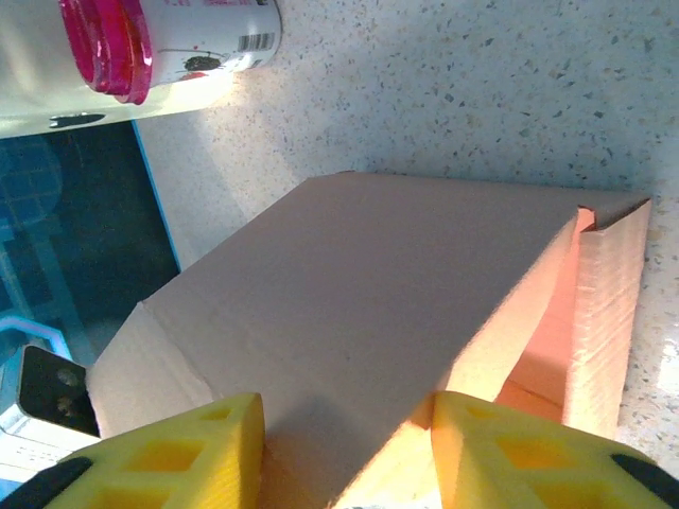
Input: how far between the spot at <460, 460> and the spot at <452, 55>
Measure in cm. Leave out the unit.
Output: 16.7
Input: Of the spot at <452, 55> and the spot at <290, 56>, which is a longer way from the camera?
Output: spot at <290, 56>
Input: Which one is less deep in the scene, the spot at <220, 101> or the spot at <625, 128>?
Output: spot at <625, 128>
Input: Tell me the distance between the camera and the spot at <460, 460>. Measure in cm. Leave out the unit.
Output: 7.1
